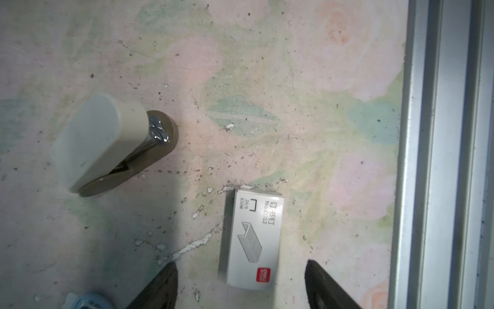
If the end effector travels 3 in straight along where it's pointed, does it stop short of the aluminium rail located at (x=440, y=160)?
No
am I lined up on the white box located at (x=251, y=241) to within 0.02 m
Yes
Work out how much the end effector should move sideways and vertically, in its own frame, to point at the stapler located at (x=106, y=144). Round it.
Left by 0.06 m / up by 0.06 m
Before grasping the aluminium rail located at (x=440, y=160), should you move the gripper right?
Yes
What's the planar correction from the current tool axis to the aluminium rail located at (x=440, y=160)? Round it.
Right by 0.15 m / up by 0.04 m
